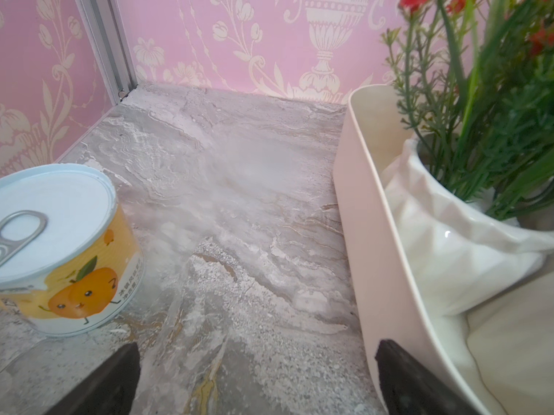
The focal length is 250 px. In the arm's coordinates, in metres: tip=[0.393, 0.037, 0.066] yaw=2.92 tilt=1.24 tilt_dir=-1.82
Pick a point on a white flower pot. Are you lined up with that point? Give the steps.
White flower pot: pixel (469, 255)
Spot straight below the gripper: (251, 386)
Offset right in the image ≈ 0.100 m
Offset up in the image ≈ 0.039 m
Image right, in the arm's axes = (cos(yaw), sin(yaw)) = (cos(2.92), sin(2.92)) = (-0.976, 0.220)
Image up, in the arm's axes = (-sin(yaw), cos(yaw)) = (-0.220, -0.976)
Move = offset right × image right + offset up × image up = 0.100 × (-0.976, 0.220) + 0.039 × (-0.220, -0.976) = (-0.106, -0.016) m
Target = tip + move = (0.393, 0.037) + (-0.106, -0.016) = (0.287, 0.021) m
Length of the move = √((-0.106)² + (-0.016)²) = 0.107 m
Lined up (within 0.02 m)? 0.107 ≥ 0.02, so no
